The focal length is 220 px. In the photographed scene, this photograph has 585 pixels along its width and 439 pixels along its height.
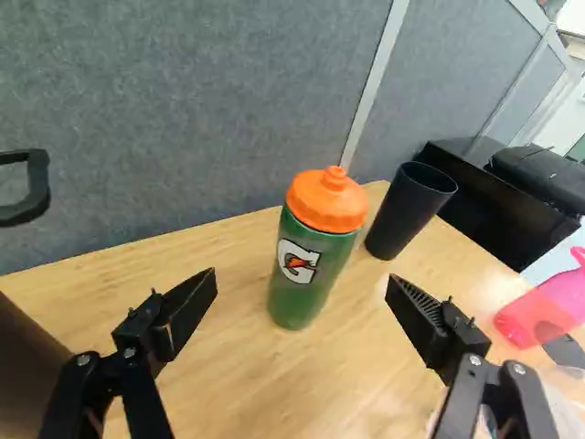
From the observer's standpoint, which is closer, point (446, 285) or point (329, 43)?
point (329, 43)

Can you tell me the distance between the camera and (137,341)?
0.334 ft

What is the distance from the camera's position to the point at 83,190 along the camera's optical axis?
0.29 meters

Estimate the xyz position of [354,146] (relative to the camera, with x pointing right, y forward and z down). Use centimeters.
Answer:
(13.7, 54.4, -20.4)

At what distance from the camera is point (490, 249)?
64.2 cm

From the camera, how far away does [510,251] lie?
0.60 meters

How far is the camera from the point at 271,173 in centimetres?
45.5

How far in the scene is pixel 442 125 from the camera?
0.72 metres

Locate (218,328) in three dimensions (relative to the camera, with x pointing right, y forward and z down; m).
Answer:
(-0.106, 0.282, 0.130)

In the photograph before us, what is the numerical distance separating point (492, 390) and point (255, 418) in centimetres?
22.5

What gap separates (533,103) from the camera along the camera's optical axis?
1.20 meters

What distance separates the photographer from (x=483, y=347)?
4.06 inches

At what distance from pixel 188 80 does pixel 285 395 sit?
402 mm

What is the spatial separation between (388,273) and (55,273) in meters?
0.51

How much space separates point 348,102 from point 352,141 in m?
0.10

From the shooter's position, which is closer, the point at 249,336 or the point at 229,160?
the point at 249,336

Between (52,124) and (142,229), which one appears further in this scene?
(142,229)

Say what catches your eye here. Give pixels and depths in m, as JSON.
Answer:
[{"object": "upright green bottle", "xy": [307, 271], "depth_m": 0.200}]
